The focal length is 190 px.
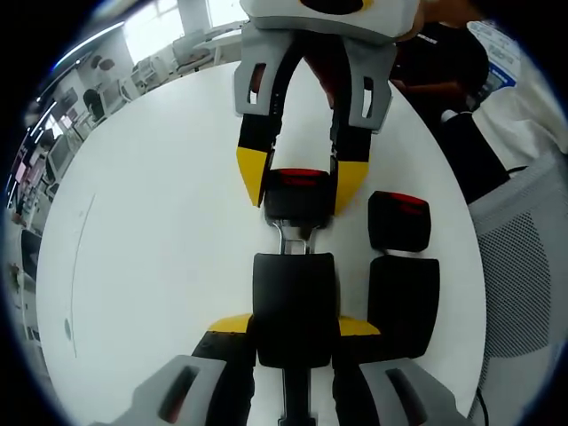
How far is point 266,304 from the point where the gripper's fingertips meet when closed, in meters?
0.028

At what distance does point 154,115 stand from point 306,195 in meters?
0.367

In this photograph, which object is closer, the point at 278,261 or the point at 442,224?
the point at 278,261

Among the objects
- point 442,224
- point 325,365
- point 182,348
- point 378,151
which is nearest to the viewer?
point 325,365

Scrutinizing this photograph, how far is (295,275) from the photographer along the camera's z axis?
105mm

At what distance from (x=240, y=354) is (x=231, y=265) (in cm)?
8.6

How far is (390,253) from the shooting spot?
0.143 metres

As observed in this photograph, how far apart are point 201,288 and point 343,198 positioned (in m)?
0.132

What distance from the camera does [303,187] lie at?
13.7 cm

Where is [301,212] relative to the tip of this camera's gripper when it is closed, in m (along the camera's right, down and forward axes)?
(0.004, -0.069, 0.019)

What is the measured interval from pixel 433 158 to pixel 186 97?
0.444 meters

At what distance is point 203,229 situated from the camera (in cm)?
15.5

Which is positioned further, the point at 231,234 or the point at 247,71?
the point at 231,234

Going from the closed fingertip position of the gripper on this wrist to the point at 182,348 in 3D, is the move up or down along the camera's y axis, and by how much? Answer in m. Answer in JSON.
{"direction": "down", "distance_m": 0.043}

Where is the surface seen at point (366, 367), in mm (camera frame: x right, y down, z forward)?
(28, 52, 51)

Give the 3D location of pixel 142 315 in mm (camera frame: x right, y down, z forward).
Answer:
(-141, 84, 122)

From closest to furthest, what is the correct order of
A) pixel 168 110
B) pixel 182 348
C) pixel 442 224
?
1. pixel 182 348
2. pixel 442 224
3. pixel 168 110

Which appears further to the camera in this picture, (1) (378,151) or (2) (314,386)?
(1) (378,151)

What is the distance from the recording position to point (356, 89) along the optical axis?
0.291ft

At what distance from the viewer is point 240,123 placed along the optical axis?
0.695 feet

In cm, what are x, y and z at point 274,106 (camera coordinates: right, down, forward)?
(-1.1, -7.9, 10.7)

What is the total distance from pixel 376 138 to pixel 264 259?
0.200 m

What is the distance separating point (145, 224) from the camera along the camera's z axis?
0.519 ft

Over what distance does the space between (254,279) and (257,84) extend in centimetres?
12.5

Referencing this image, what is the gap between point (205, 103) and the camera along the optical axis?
0.246 metres

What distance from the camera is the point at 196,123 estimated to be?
0.221m

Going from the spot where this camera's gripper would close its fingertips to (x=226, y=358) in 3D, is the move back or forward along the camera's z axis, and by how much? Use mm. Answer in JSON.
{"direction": "back", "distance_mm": 56}
